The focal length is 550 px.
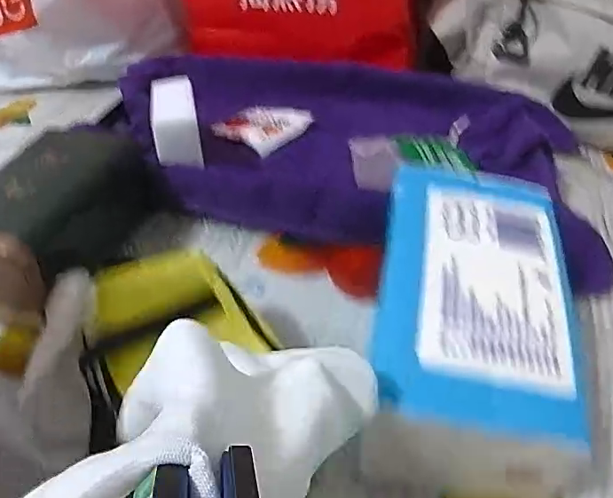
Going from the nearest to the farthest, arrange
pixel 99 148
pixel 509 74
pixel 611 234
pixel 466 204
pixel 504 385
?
pixel 504 385 → pixel 466 204 → pixel 99 148 → pixel 611 234 → pixel 509 74

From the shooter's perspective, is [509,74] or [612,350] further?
[509,74]

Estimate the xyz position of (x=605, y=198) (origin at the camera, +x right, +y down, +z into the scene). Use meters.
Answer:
(0.247, -0.048, 0.401)

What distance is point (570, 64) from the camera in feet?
1.393

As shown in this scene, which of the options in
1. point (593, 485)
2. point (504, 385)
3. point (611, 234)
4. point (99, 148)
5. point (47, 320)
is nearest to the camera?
point (504, 385)

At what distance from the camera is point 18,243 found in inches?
9.30

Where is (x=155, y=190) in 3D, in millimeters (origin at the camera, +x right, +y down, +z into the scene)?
(-96, -39, 341)

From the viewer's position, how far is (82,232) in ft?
0.915

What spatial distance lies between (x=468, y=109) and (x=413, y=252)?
270 millimetres

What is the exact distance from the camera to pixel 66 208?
264mm

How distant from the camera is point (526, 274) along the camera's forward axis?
0.230 m

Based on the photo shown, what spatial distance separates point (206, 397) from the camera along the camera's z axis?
0.126 metres

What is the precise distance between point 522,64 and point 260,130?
0.801ft

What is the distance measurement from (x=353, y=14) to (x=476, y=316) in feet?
1.193

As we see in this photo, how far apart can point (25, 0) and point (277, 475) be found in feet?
1.702

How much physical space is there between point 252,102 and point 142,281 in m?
0.302

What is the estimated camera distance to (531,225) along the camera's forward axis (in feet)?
0.845

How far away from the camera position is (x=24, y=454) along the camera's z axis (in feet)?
0.692

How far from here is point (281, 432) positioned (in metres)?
0.132

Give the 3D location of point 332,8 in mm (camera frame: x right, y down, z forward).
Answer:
(32, -226, 480)

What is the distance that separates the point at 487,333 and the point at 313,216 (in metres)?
0.147

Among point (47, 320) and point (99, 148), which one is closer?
point (47, 320)

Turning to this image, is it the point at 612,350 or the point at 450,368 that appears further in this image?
the point at 612,350
